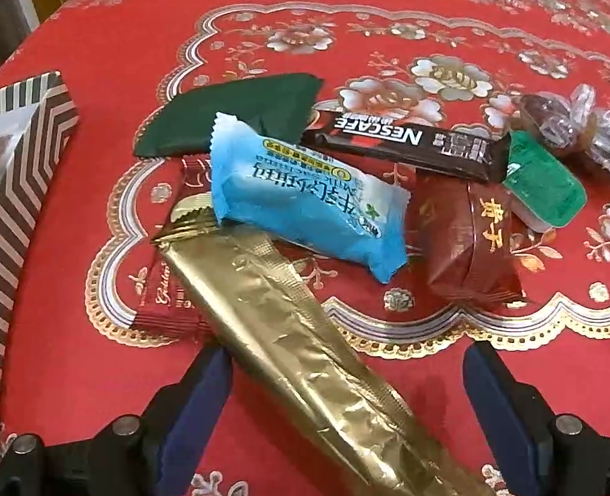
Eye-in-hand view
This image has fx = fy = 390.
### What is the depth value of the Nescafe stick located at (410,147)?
0.146 meters

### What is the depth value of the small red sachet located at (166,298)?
0.142 meters

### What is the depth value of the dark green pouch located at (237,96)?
0.181 meters

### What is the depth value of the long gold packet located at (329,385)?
0.103 meters

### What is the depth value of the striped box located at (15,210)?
0.146 meters

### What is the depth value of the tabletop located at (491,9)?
0.297 meters

